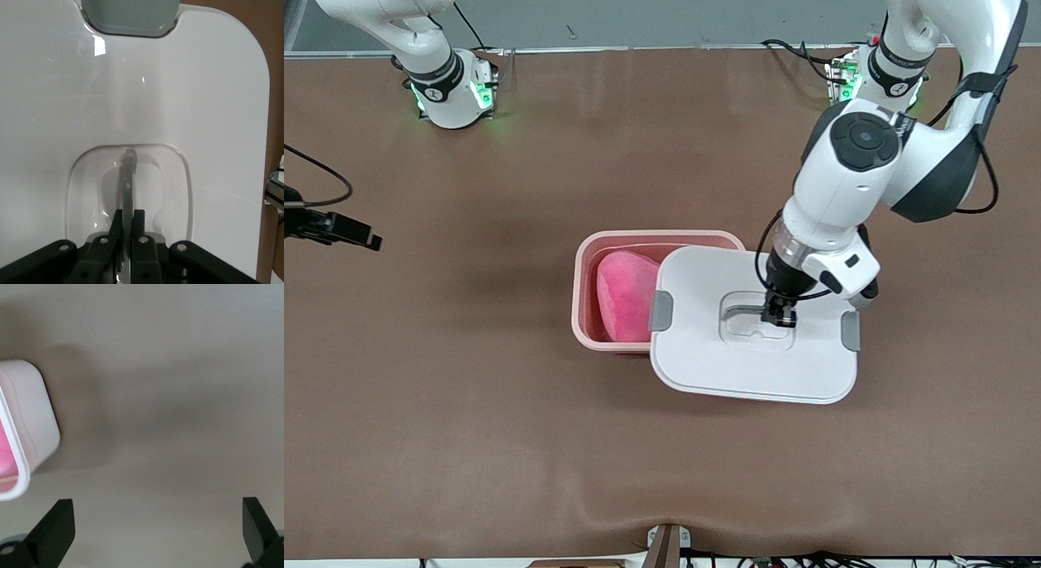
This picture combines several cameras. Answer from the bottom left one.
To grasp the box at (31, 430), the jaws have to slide left.
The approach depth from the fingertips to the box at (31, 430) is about 30.9cm.
